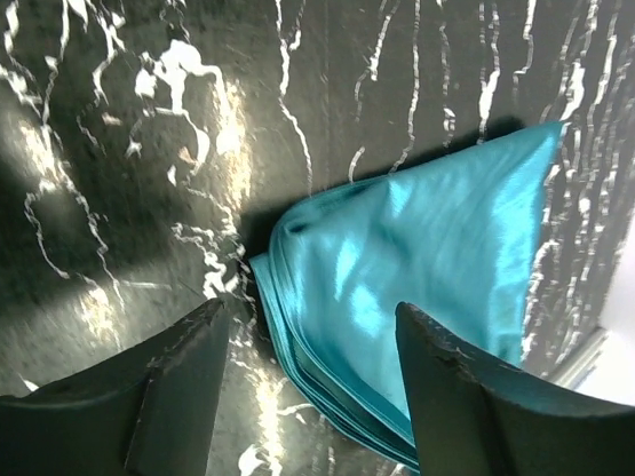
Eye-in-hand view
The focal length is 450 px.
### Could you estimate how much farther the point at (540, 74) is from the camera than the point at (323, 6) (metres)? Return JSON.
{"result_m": 0.126}

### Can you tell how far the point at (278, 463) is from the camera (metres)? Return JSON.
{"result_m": 0.247}

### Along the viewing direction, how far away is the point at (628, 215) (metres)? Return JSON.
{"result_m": 0.555}

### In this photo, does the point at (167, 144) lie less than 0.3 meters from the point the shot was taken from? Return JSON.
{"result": true}

